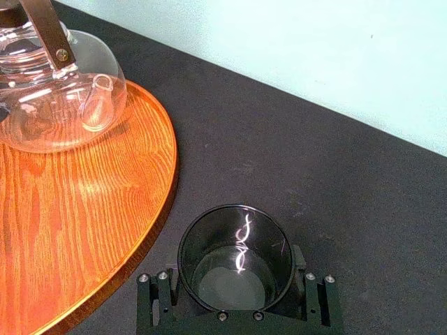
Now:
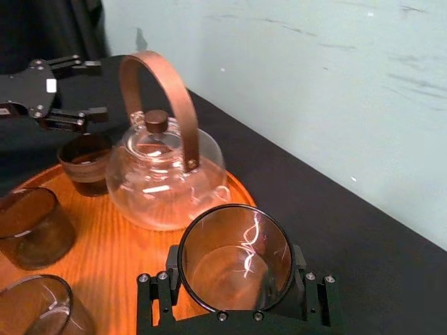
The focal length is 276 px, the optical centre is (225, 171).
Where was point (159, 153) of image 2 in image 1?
[23, 51]
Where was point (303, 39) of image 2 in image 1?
out of view
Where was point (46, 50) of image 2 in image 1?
out of view
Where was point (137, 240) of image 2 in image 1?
[31, 168]
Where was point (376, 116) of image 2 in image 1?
out of view
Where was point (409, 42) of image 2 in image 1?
out of view
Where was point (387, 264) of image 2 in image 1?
[306, 141]
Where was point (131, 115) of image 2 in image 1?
out of view
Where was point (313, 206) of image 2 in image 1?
[230, 104]
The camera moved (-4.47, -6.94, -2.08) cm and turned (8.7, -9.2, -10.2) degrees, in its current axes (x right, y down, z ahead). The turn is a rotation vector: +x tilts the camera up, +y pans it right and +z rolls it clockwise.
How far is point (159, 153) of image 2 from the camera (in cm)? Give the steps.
Match in image 1: (23, 51)
Lens distortion: small
With the camera's turn undone = (23, 51) rotated by (-8.7, 9.2, 10.2) degrees = (110, 81)
Shift in y = 81 - 153 = -72 px
Pixels from centre = 81 - 171 = -90 px
Depth = (focal length · move down - pixels from centre · move ahead) / shift = (276 · (-6.94) - (-90) · (-2.08)) / (-72) = (-1915.44 - 187.2) / (-72) = -2102.64 / (-72) = 29.2 cm
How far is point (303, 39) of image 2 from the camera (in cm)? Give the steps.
Match in image 1: out of view, so can't triangulate
Depth by eye ≈ 35.6 cm
